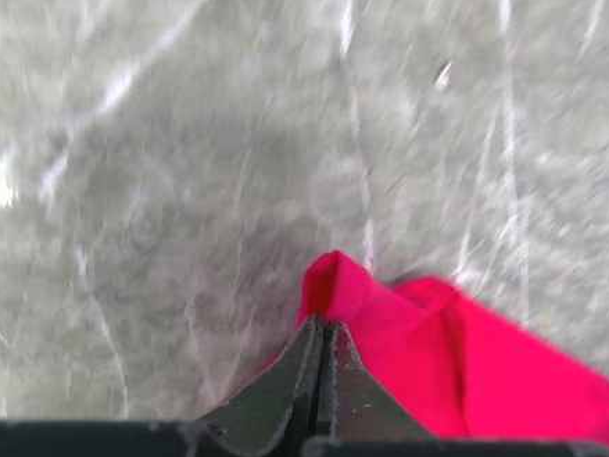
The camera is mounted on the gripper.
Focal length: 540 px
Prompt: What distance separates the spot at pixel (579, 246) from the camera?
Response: 0.336 meters

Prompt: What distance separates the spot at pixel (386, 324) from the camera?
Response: 0.272 meters

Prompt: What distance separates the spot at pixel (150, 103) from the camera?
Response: 0.226 meters

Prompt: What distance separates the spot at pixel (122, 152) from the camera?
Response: 0.223 meters

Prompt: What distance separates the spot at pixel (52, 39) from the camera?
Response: 0.211 meters

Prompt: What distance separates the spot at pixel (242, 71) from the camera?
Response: 0.240 meters

